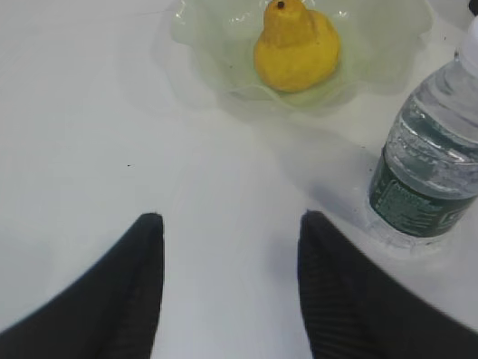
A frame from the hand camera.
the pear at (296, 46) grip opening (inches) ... 3
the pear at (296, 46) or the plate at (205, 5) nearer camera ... pear
